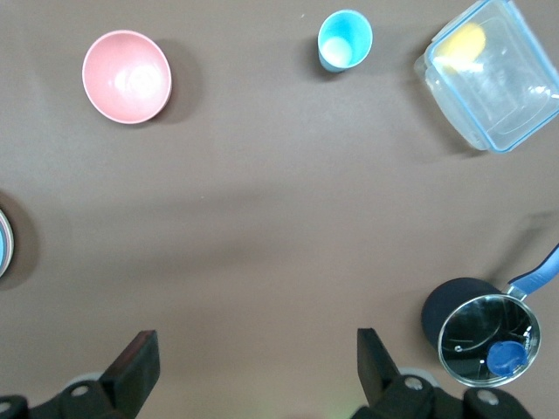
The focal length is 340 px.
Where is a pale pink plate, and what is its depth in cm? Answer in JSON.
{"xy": [127, 72], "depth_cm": 55.6}
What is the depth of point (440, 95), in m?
0.533
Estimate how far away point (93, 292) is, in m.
0.644
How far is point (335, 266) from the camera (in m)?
0.628
